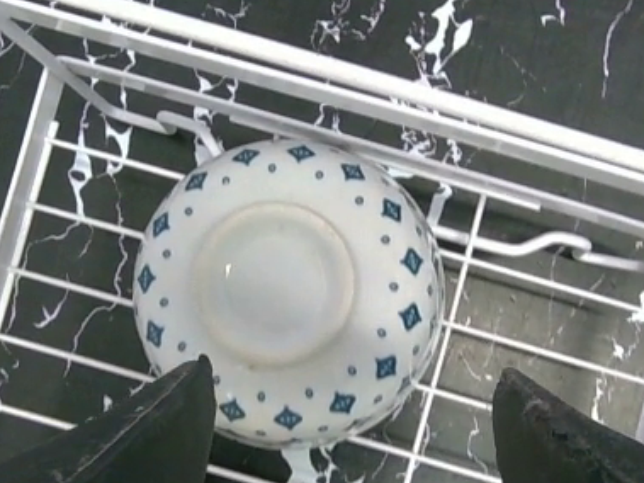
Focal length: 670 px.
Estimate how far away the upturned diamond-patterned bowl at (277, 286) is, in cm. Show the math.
Real size ≈ 10.4 cm
Edges: (175, 184), (404, 397)
Apparent size = √((404 − 175)² + (397 − 184)²) = 313 px
Depth = focal length × real size ÷ apparent size = 670 × 10.4 ÷ 313 = 22.3 cm
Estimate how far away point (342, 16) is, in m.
0.31
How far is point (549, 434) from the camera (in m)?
0.10
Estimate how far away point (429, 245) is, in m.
0.23
